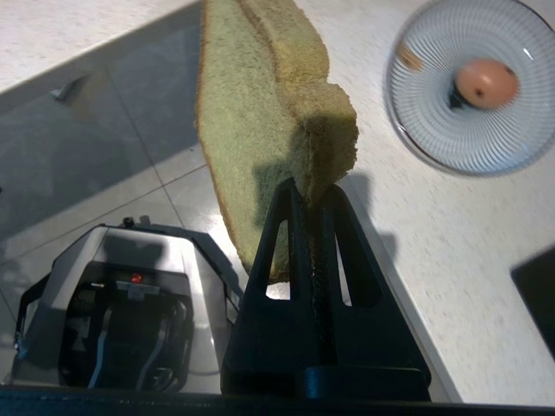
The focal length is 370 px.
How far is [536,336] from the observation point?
39.1cm

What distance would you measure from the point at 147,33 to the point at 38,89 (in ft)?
0.424

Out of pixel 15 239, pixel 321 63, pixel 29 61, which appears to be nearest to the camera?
pixel 321 63

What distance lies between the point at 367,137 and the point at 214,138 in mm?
233

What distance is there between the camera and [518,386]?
1.270ft

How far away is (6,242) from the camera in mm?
1156

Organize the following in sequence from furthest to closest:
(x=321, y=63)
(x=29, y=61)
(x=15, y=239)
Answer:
(x=15, y=239) > (x=29, y=61) > (x=321, y=63)

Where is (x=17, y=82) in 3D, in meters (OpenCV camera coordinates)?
(-0.258, -0.124, 0.365)

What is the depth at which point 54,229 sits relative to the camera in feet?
3.820

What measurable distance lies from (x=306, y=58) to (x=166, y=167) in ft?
3.680

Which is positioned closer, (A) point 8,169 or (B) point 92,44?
(B) point 92,44

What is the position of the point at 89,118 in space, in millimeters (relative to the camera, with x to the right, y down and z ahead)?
(-602, -286, 1185)

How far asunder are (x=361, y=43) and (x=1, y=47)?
1.186 feet

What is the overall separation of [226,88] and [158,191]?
3.504 ft

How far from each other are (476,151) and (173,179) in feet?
3.164

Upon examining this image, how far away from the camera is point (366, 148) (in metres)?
0.384

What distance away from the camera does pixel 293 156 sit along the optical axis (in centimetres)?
12.6

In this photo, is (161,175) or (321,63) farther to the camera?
(161,175)

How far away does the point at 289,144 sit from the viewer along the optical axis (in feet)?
0.425

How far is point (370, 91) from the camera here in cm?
38.6

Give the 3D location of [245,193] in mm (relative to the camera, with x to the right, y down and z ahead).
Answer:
(-14, -6, 169)

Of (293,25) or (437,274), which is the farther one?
(437,274)

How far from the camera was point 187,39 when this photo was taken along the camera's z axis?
1.212m
